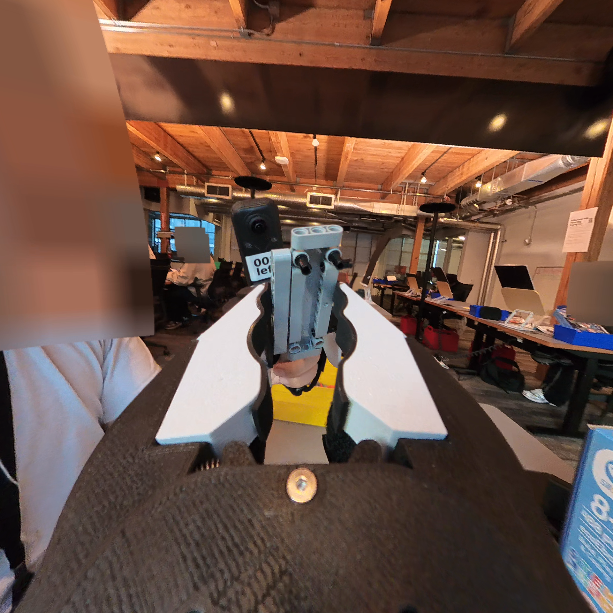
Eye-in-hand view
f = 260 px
i need the depth for the spot at pixel [535, 105]
Use m.
Answer:
Roughly 2.47 meters
i need the depth for the spot at pixel [441, 310]
Use m.
Answer:
Roughly 3.33 meters
i need the depth for the spot at pixel [429, 255]
Use m.
Answer:
Roughly 3.21 meters
i need the depth for the spot at pixel [612, 393]
Use m.
Answer:
Roughly 2.24 meters
